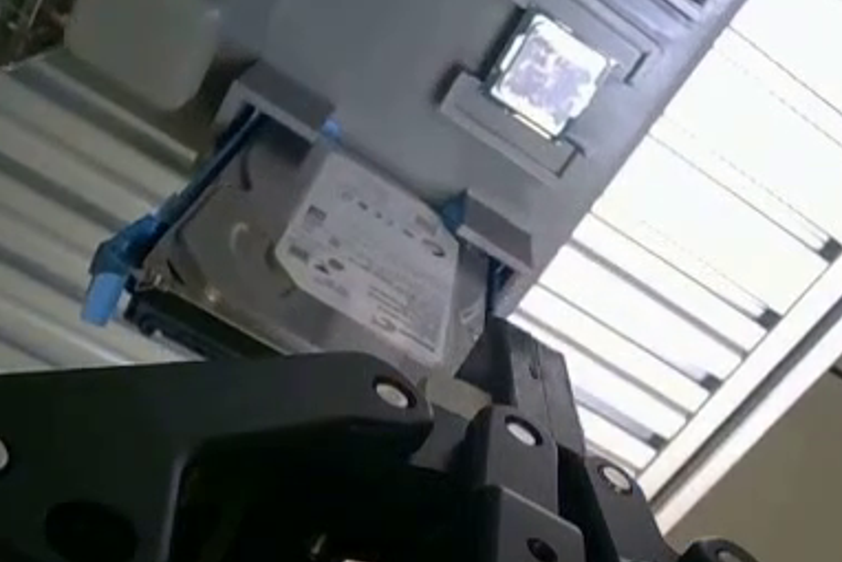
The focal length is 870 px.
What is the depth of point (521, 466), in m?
0.110
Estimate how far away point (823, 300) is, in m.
0.384
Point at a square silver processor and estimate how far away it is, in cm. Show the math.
Pixel: (547, 76)
Endpoints: (518, 116), (574, 37)
Apparent span = sqrt((574 - 518)^2 + (116 - 37)^2) = 97 px
Real span: about 3.4 cm
Distance from the camera = focal length * real span / apparent span = 870 * 3.4 / 97 = 30.5 cm
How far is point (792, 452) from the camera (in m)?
1.386
